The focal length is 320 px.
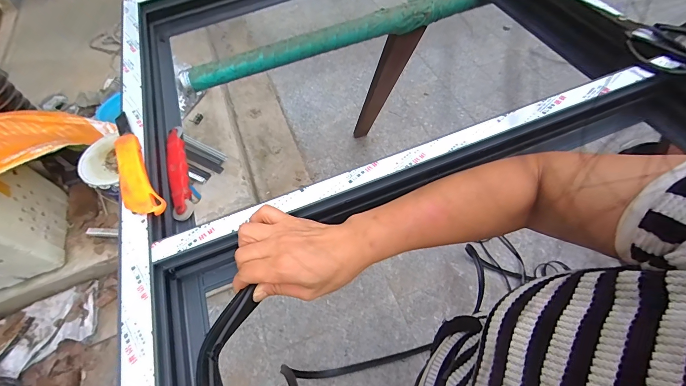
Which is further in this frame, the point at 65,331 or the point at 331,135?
the point at 331,135

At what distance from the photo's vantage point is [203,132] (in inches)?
74.00

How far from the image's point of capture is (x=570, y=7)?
0.562 m

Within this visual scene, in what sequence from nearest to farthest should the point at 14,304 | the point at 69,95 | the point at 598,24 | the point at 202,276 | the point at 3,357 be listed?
1. the point at 202,276
2. the point at 598,24
3. the point at 3,357
4. the point at 14,304
5. the point at 69,95

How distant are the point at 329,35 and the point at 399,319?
1.138 m

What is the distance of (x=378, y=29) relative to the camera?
2.328 feet

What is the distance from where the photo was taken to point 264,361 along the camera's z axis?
1297 mm

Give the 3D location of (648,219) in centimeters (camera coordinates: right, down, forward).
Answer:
(22.3, 2.0, 23.2)

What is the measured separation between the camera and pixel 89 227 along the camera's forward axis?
1498 mm

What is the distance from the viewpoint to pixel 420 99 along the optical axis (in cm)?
202.6

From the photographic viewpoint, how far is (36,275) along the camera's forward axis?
1.415 metres

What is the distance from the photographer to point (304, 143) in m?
1.873

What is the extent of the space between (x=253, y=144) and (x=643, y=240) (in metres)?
1.847

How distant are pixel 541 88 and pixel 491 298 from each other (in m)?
1.376

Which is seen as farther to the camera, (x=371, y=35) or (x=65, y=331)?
(x=65, y=331)

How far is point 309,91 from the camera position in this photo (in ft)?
7.060

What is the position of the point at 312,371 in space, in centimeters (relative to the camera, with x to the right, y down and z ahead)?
(-11.8, 69.1, 123.1)

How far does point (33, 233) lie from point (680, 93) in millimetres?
2020

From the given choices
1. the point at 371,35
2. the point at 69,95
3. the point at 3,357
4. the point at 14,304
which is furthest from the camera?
the point at 69,95

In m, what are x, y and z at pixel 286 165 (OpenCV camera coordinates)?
(-0.319, -0.157, 1.791)

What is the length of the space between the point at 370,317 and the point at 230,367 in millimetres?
605

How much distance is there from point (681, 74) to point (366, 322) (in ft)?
4.011

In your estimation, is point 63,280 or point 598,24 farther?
point 63,280
